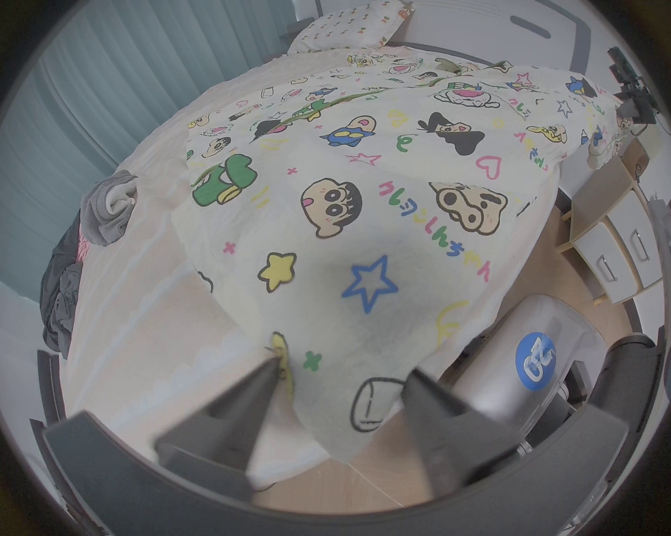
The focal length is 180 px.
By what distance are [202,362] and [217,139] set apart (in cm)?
26.8

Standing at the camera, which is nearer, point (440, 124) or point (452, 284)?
point (452, 284)

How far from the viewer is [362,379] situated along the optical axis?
0.072 meters

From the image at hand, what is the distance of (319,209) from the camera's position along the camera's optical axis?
11.0 centimetres

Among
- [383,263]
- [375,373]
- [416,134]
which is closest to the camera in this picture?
[375,373]

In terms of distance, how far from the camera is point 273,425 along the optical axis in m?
0.073

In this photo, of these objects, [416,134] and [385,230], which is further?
[416,134]

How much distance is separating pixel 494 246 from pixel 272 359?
14.4cm

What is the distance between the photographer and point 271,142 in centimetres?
13.6

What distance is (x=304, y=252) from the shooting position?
0.100 meters

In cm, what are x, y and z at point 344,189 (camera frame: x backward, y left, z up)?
(-11.3, -0.7, 5.2)

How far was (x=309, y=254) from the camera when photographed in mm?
100

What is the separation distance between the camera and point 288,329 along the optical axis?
0.085 meters

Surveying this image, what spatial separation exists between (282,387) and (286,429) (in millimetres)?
23

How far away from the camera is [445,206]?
10.1cm

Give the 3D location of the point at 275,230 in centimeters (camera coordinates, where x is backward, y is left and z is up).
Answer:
(-10.7, 3.6, 2.3)

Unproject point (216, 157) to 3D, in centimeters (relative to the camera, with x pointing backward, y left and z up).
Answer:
(-16.8, 13.8, 12.9)

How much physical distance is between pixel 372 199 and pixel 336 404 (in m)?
0.114

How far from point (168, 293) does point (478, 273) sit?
21.4 centimetres

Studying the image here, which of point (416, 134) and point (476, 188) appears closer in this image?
point (476, 188)

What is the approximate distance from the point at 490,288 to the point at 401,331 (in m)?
0.060

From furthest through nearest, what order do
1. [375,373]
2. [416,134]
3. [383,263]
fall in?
[416,134]
[383,263]
[375,373]

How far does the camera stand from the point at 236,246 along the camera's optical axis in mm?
106
